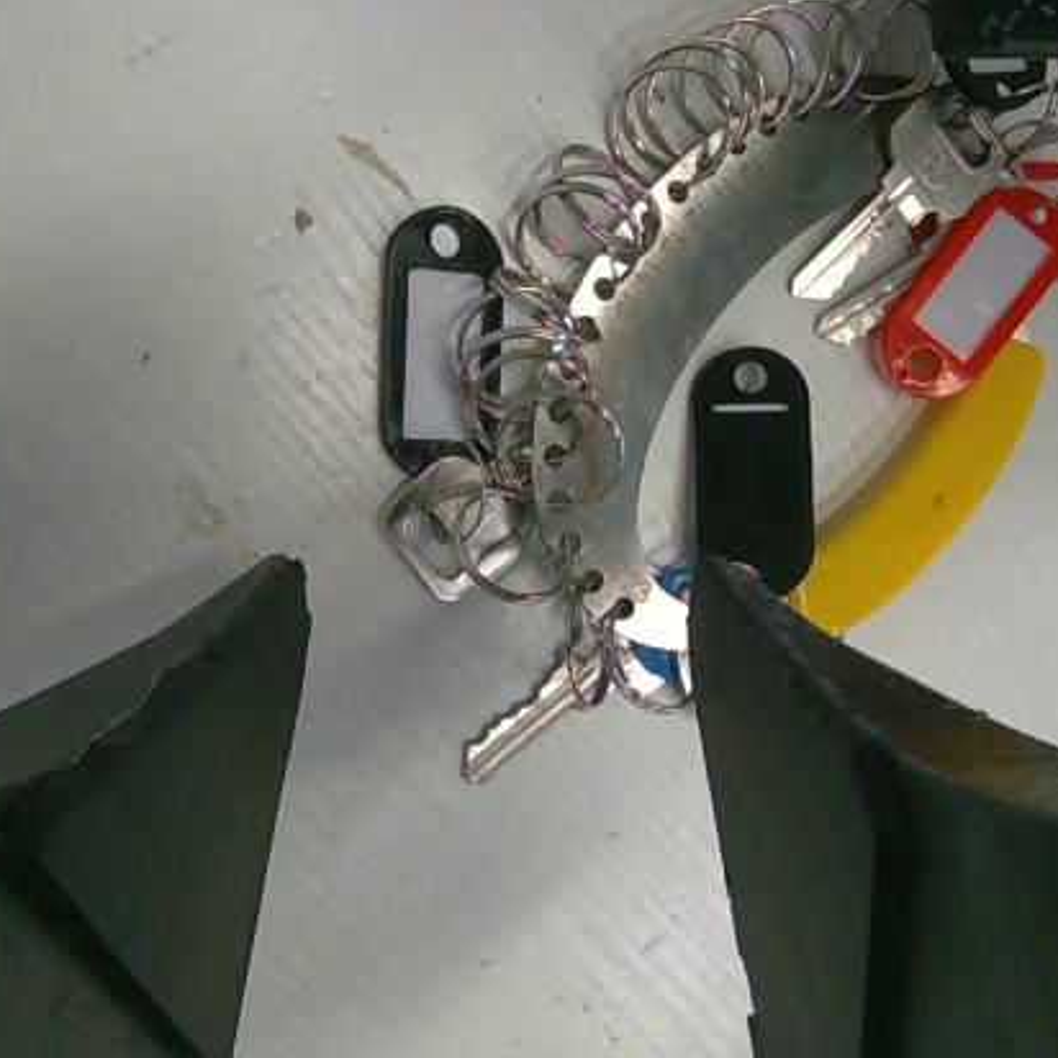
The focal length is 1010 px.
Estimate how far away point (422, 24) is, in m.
0.18
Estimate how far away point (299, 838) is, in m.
0.18
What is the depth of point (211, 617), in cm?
11.4
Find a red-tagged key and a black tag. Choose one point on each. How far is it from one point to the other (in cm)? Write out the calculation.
Red-tagged key: pixel (1005, 250), depth ≈ 20.5 cm
Black tag: pixel (753, 460), depth ≈ 19.5 cm
Offset in the image plane ≈ 7.0 cm
Depth offset = 20.5 - 19.5 = 1.0 cm
Total distance = √(offset in the image plane² + depth offset²) = √(7.0² + 1.0²) = 7.1 cm
